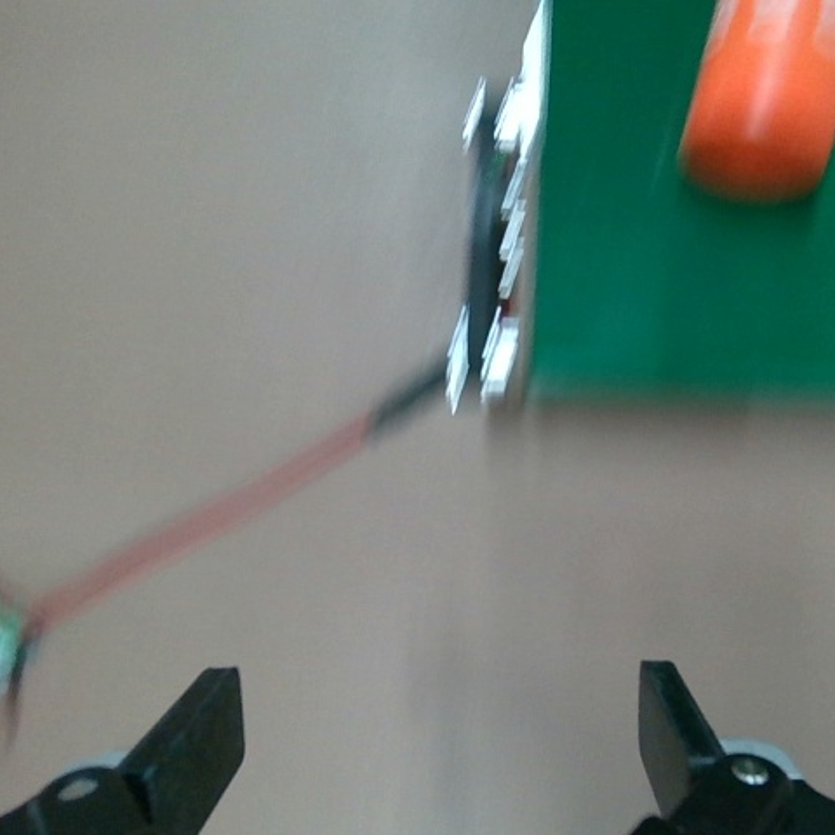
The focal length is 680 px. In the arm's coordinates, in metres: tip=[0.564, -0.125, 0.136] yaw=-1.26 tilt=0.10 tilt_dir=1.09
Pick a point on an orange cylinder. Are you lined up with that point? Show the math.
Orange cylinder: at (769, 100)
Spot straight below the gripper: (489, 555)
Gap right in the picture ≈ 0.095 m
Gap up in the picture ≈ 0.159 m
Picture right, in the arm's axes = (cos(yaw), sin(yaw)) = (cos(-1.26), sin(-1.26)) = (0.306, -0.952)
Picture up, in the arm's axes = (-sin(yaw), cos(yaw)) = (0.952, 0.306)
Move = gap right × picture right + gap up × picture up = 0.095 × (0.306, -0.952) + 0.159 × (0.952, 0.306) = (0.180, -0.042) m
New position = tip + move = (0.564, -0.125) + (0.180, -0.042) = (0.744, -0.167) m
Distance to move = √(0.180² + (-0.042)²) = 0.185 m
Lined up (within 0.02 m)? 0.185 ≥ 0.02, so no
